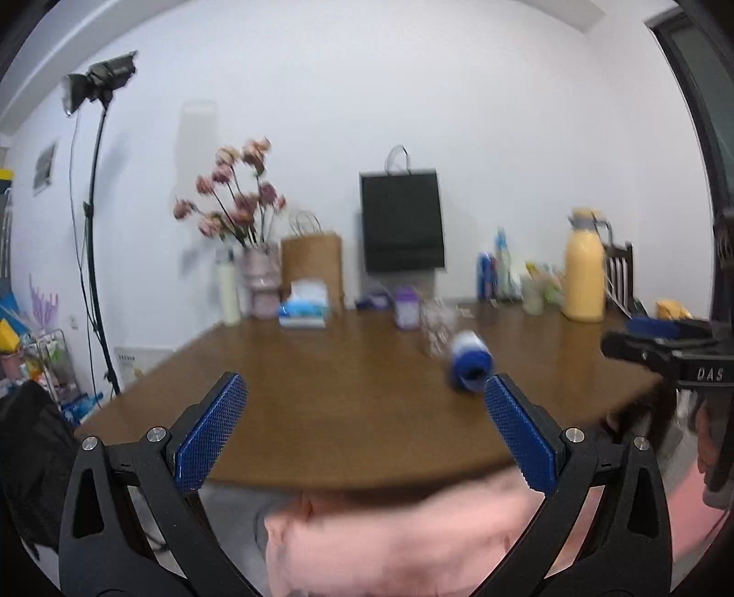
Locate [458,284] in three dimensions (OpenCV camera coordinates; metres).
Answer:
(0.351, -0.031, 1.025)

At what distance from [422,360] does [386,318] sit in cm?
31.5

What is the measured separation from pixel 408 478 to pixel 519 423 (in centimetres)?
19.6

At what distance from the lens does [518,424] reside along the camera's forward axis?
7.8 cm

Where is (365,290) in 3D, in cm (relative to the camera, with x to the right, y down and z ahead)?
(0.4, -0.8, 100.8)

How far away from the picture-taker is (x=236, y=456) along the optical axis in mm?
248

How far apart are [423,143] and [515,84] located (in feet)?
2.02

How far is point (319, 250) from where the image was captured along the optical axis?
0.90 metres

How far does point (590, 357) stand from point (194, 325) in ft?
4.12

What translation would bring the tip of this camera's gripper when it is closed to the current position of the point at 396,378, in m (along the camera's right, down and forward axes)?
(0.050, 0.103, 0.305)

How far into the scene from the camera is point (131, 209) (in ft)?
2.90

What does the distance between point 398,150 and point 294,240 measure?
49.2cm

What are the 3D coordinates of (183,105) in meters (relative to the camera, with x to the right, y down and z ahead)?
(-0.781, -0.801, 0.829)

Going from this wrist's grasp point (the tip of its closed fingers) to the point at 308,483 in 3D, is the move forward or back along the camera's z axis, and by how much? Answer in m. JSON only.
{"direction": "forward", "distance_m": 0.088}

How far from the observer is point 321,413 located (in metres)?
0.34

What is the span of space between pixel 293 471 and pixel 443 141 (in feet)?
3.56

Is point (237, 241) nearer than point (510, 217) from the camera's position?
Yes

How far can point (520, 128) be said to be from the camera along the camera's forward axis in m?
0.93

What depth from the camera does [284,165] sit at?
916mm

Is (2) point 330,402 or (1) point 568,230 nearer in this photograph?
(2) point 330,402

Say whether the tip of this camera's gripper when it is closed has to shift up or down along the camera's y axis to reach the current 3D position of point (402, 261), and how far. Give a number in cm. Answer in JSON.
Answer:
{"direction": "up", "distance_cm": 12.9}

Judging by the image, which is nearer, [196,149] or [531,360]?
[531,360]

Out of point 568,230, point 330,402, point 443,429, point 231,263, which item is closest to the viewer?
point 443,429

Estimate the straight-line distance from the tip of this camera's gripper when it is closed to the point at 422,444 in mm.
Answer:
202

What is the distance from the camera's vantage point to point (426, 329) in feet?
1.68

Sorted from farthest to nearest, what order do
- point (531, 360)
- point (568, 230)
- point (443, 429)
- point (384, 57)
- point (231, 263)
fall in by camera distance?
point (568, 230), point (384, 57), point (231, 263), point (531, 360), point (443, 429)

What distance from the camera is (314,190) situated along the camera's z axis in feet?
3.08
